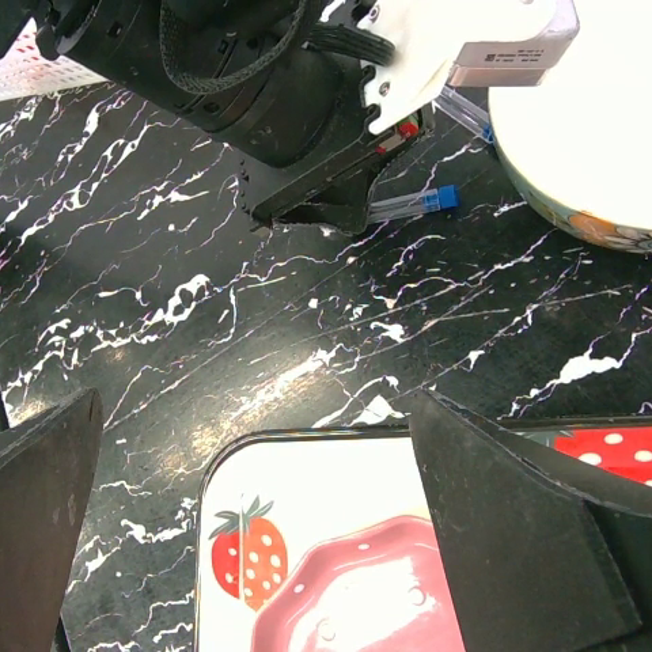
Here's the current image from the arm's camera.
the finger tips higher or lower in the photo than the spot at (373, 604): higher
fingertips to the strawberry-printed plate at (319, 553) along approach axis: 8 mm
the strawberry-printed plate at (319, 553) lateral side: right
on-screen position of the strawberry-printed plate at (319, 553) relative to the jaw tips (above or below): below
